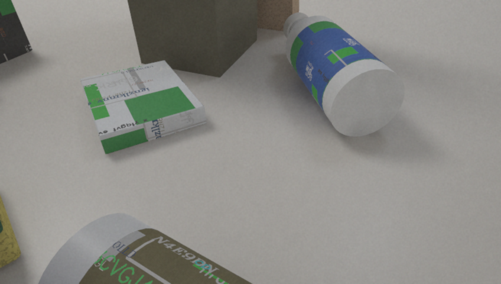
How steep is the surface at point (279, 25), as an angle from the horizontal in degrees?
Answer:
76°
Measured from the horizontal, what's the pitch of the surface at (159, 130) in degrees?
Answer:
90°
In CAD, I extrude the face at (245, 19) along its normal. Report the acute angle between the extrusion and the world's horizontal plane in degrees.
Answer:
0°
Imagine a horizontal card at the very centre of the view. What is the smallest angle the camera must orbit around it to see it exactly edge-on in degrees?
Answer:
38°
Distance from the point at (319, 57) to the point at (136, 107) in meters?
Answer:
0.140 m
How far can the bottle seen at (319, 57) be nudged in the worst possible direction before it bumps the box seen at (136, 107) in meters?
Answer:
0.082 m
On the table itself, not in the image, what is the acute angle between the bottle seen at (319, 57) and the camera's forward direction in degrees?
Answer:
11°
